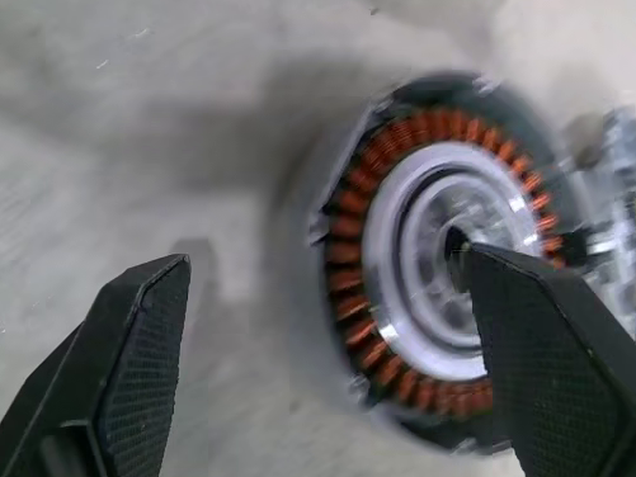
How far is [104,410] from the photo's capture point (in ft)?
0.193

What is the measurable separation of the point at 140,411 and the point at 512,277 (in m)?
0.062

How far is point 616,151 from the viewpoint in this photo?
0.593 feet

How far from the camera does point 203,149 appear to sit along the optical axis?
117 millimetres

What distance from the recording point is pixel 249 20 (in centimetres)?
13.0

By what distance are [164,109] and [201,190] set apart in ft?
0.068

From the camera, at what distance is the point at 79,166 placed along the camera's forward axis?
0.341 feet

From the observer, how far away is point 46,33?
0.339ft

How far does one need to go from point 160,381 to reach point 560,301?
62 mm

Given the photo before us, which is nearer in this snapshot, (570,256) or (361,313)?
(361,313)

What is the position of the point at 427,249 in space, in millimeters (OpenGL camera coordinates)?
(26, -3, -125)

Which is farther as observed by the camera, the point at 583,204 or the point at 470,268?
the point at 583,204

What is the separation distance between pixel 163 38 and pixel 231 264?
0.185 feet

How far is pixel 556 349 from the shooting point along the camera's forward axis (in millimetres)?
72

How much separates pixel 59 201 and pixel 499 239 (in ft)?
0.359

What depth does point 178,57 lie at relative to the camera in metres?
0.118

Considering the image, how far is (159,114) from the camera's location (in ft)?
0.372

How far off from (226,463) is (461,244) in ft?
0.254

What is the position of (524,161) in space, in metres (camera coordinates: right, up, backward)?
(0.060, 0.022, -0.149)

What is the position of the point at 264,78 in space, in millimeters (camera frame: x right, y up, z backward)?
(-14, 41, -128)
